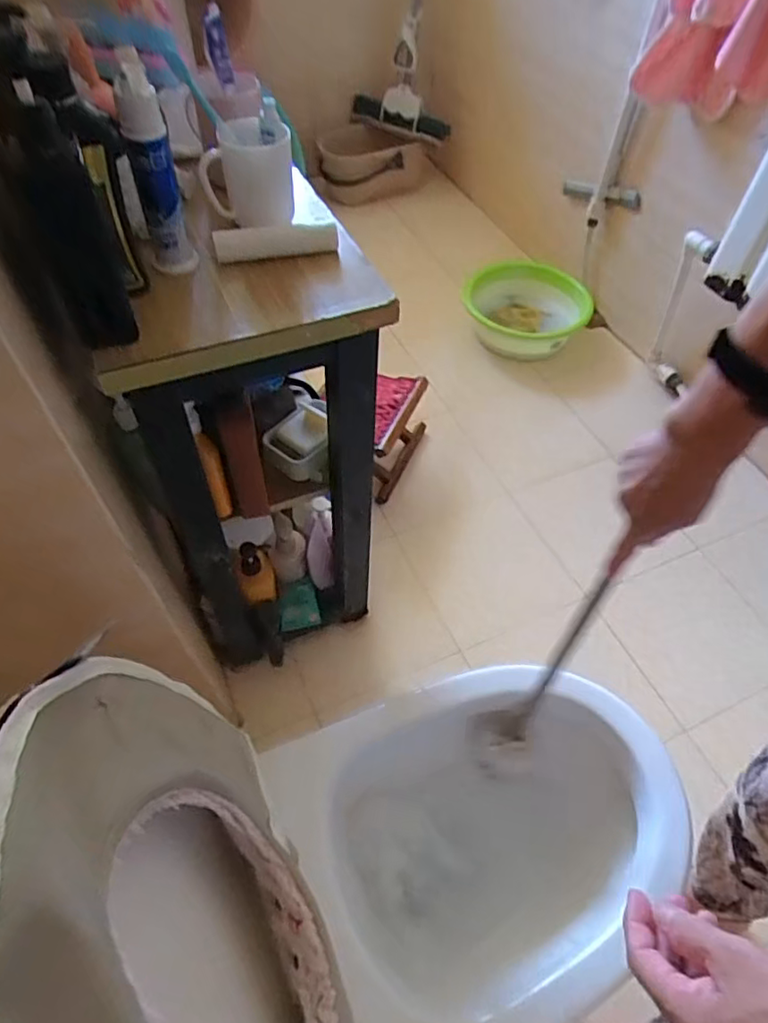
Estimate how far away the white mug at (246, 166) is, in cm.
65.5
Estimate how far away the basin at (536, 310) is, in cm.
161.8
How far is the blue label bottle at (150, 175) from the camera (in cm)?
57.4
